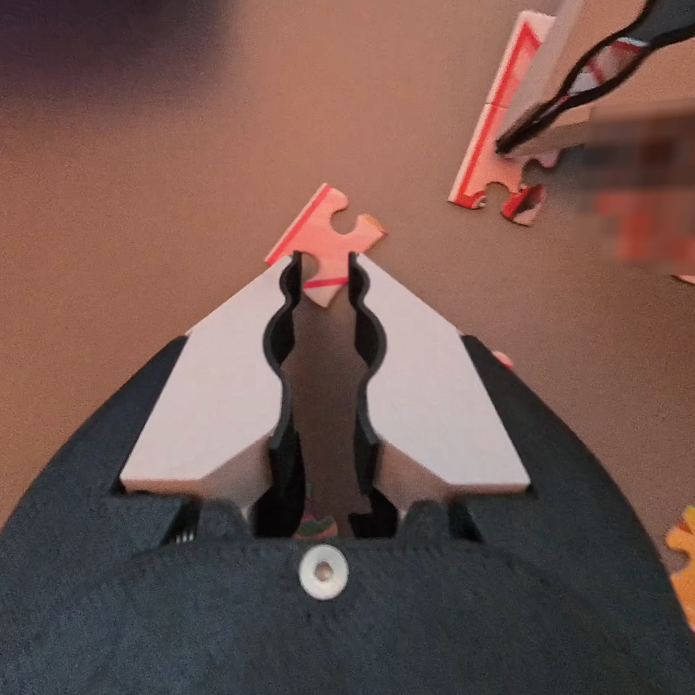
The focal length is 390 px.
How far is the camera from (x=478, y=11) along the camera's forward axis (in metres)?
0.141

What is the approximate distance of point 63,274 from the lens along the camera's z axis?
0.542 ft

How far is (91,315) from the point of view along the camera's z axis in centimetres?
16.7

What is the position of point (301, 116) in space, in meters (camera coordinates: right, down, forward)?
(-0.020, -0.096, 0.151)

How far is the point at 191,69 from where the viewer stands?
0.492ft

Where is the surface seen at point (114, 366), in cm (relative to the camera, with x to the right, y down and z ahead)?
(-10.3, 0.7, 17.0)

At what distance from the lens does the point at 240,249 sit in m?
0.160

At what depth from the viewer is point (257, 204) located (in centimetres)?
15.7

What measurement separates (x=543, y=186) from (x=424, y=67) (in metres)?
0.067

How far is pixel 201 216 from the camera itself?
0.159 metres

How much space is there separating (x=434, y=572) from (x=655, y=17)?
0.203 meters

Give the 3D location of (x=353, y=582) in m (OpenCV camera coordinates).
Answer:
(0.000, 0.028, 0.053)

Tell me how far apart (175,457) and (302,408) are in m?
0.100

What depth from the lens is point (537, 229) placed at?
0.153 m

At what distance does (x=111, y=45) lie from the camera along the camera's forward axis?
15.0cm

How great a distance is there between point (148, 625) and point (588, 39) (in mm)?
161

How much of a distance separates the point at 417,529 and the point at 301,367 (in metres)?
0.111
